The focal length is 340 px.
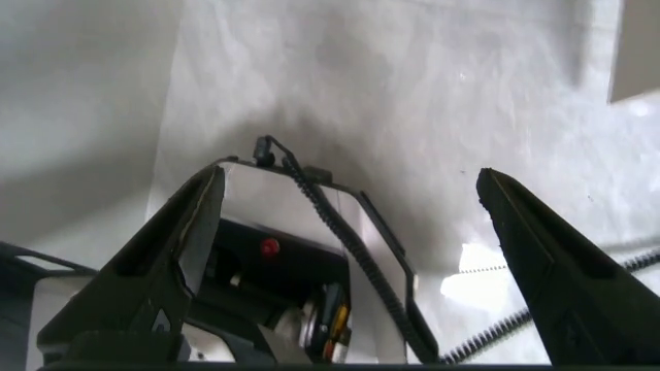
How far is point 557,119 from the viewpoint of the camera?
636 mm

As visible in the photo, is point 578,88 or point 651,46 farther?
point 578,88

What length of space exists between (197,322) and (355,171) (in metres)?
0.458

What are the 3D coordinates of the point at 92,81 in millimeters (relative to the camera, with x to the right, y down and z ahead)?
(-483, -212, 679)

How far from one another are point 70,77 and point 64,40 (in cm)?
6.7

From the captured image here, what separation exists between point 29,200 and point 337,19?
710 millimetres

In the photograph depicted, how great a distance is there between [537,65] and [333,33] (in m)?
0.417

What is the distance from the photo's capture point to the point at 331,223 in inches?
19.18

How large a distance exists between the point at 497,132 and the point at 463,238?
224 millimetres

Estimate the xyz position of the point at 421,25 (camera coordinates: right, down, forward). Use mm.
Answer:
(193, -333, 690)

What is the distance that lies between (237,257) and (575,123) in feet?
2.187

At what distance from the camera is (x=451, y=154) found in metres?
0.685

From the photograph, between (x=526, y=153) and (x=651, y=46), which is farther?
(x=526, y=153)

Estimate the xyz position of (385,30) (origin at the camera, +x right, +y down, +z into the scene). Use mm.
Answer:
(121, -329, 707)

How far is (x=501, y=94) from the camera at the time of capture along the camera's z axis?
659 millimetres

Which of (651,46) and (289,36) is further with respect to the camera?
(289,36)

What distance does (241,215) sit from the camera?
1.775ft

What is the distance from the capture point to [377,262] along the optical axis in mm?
483

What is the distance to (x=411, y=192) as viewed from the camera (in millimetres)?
711

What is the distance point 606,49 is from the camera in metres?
0.617

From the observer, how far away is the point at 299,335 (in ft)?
1.526

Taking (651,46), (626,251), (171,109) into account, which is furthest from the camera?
(171,109)

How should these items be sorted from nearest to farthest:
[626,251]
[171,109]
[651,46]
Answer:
[651,46], [626,251], [171,109]
